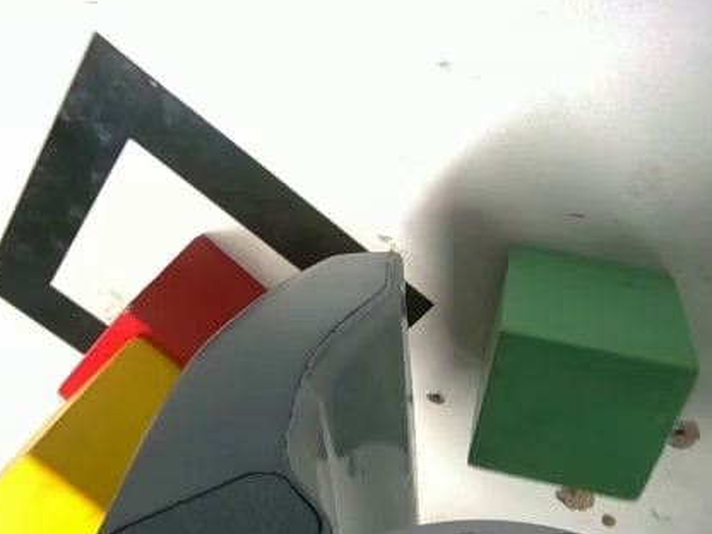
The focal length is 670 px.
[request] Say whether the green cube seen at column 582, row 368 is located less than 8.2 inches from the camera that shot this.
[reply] Yes
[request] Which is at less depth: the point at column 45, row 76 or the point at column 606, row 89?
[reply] The point at column 606, row 89
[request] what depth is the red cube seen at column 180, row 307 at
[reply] 6.5 inches
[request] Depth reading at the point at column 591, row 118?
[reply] 5.8 inches
